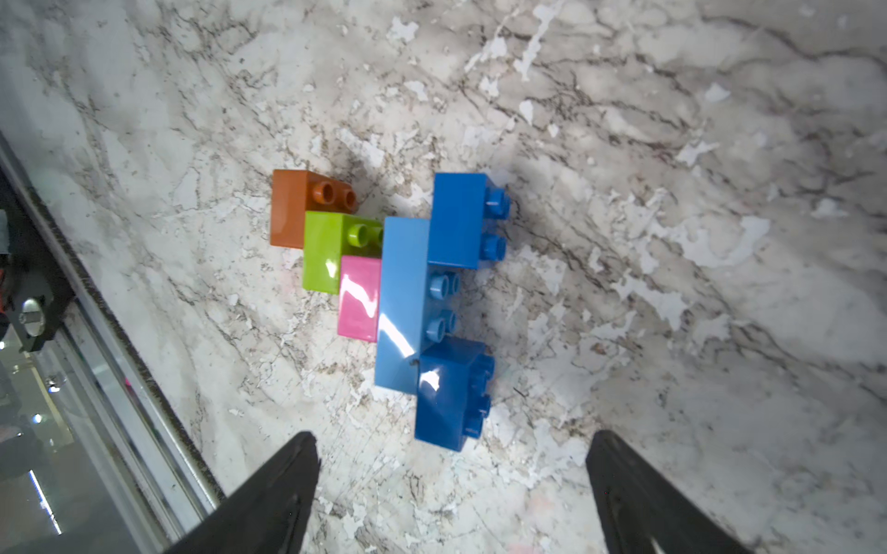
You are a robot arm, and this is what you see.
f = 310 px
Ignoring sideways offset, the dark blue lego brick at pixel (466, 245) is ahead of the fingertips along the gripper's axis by 0.04 meters.
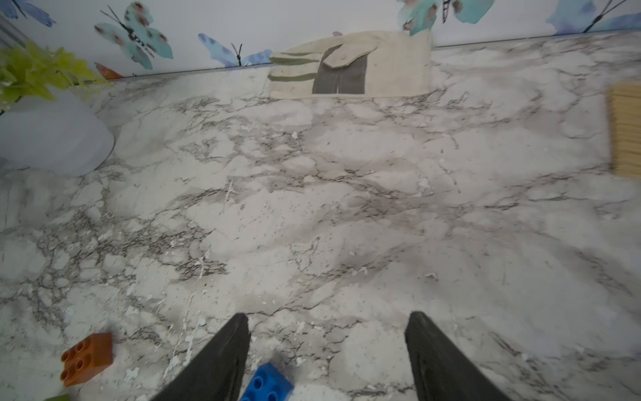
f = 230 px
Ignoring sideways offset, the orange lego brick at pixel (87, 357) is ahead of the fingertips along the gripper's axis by 0.07 meters.
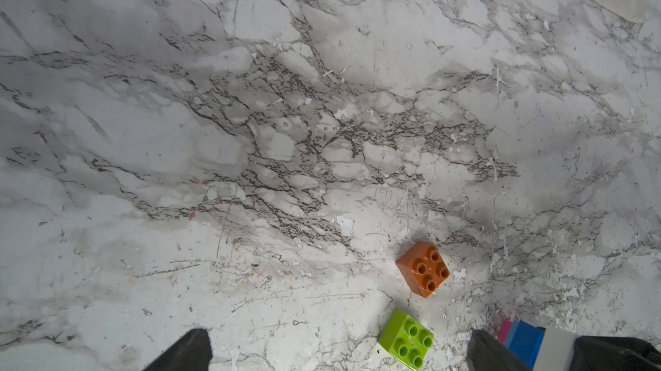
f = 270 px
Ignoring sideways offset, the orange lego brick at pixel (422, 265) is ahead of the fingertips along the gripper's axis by 0.11 meters.
